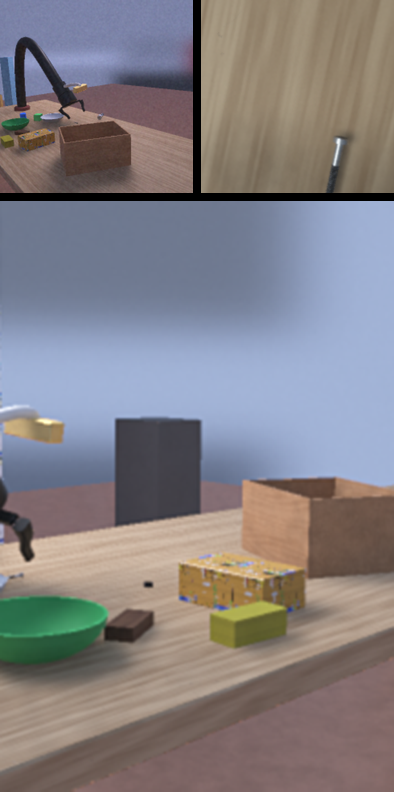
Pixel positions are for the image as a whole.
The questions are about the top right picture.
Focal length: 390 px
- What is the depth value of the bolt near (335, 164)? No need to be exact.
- 6 inches
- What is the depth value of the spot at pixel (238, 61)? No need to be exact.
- 6 inches
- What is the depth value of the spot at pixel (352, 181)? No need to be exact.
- 6 inches
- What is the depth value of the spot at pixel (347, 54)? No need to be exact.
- 6 inches
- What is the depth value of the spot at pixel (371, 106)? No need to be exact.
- 6 inches
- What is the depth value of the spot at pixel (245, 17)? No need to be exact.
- 6 inches
